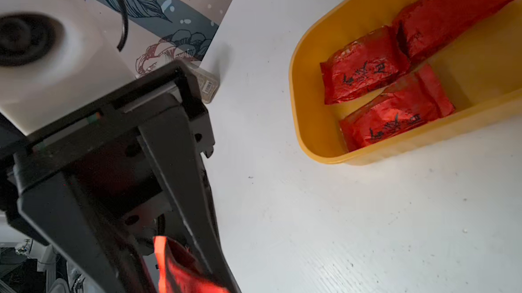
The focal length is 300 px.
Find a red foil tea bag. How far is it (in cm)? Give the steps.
Location: (368, 63)
Endpoints: (348, 44), (371, 90)
Apparent span = sqrt((371 - 348)^2 + (90 - 44)^2) = 51 px
Physical span ≈ 5.7 cm
Distance = focal length * physical span / apparent span = 300 * 5.7 / 51 = 33.5 cm
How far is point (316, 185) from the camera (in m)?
0.38
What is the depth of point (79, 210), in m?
0.11
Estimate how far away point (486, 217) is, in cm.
24.8
